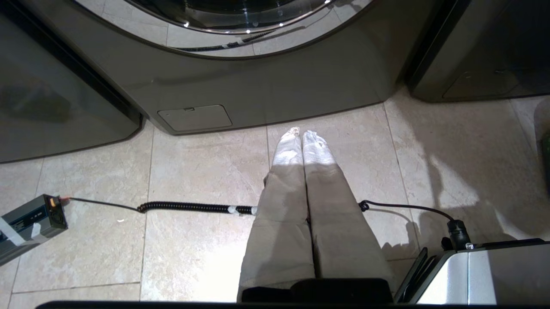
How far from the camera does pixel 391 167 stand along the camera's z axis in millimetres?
712

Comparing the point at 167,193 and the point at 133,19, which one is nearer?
the point at 133,19

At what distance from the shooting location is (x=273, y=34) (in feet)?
1.536

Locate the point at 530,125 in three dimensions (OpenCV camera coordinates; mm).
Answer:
(648, -79, 711)

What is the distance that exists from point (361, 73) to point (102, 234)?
2.470ft

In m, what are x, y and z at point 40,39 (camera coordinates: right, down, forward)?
(-0.408, -0.204, 0.489)

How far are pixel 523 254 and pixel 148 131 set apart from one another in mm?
859

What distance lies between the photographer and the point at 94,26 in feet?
1.384

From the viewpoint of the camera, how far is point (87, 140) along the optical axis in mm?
761

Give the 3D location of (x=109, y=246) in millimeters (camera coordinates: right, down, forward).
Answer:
(-422, 228, 713)

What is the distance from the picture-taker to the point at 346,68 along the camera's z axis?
594mm

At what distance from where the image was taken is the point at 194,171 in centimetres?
75.9

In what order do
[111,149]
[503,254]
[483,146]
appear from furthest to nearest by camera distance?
[111,149]
[483,146]
[503,254]

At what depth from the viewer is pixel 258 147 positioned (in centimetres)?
76.9

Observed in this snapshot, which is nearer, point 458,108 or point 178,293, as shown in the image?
point 178,293

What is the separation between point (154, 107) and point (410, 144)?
63.6 cm

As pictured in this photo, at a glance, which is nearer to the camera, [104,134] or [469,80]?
[469,80]

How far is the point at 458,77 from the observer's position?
645 millimetres

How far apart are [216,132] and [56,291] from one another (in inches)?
22.08

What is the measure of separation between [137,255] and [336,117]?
2.052 feet

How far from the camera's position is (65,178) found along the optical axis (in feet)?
2.582

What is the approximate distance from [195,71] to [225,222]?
36.7cm

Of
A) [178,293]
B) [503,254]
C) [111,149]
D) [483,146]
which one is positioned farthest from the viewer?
[111,149]
